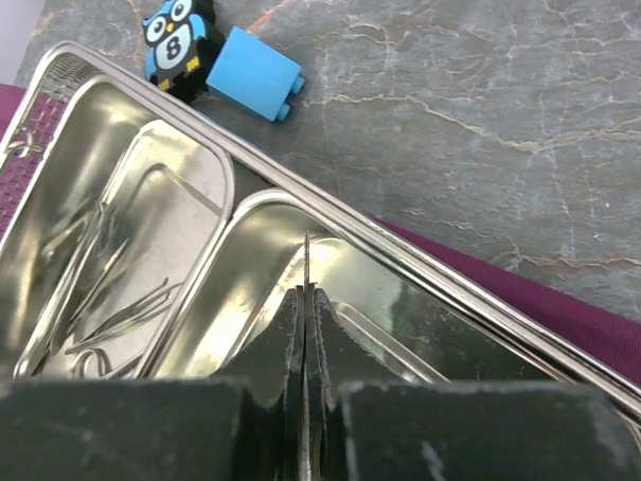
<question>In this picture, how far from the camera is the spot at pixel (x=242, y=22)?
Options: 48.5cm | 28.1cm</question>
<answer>28.1cm</answer>
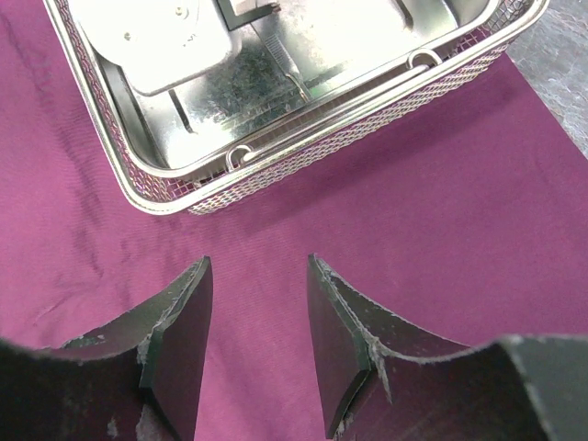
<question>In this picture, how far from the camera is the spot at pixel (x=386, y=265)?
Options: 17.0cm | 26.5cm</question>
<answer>26.5cm</answer>
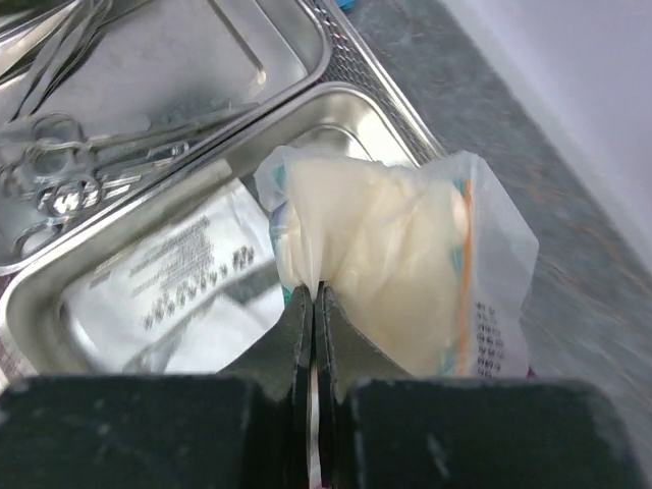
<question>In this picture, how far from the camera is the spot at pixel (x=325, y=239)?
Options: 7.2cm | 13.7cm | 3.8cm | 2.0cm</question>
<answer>13.7cm</answer>
